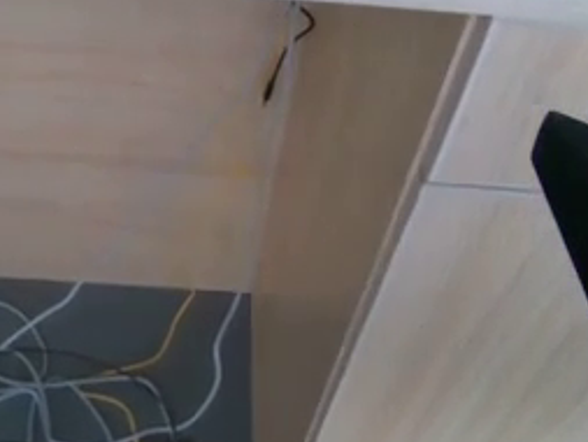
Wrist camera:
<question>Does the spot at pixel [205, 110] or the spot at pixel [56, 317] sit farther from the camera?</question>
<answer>spot at pixel [56, 317]</answer>
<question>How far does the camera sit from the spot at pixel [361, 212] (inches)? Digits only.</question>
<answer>24.7</answer>
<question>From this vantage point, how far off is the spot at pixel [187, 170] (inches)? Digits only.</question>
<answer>43.5</answer>
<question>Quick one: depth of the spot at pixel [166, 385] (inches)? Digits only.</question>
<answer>47.3</answer>
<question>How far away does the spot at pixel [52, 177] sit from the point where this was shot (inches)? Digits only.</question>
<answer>43.3</answer>
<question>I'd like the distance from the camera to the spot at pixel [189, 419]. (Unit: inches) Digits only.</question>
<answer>46.3</answer>
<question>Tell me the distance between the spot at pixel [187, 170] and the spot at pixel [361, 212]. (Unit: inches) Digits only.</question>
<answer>20.7</answer>
